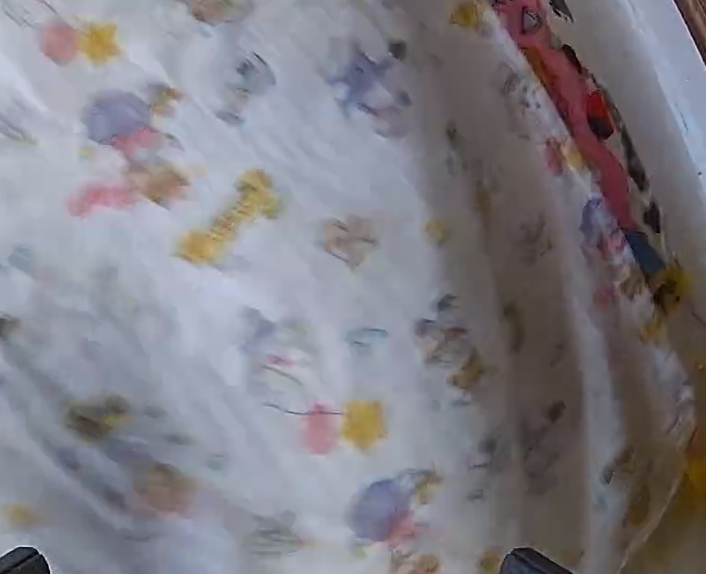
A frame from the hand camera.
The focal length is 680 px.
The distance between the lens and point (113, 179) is 37.4 cm.
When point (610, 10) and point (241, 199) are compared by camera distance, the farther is point (610, 10).
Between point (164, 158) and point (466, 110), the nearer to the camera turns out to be point (164, 158).
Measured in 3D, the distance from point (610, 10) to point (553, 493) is 43.8 cm.
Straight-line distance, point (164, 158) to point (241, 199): 5.1 cm.
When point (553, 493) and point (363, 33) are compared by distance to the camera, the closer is point (363, 33).
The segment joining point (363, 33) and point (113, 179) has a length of 18.1 cm.
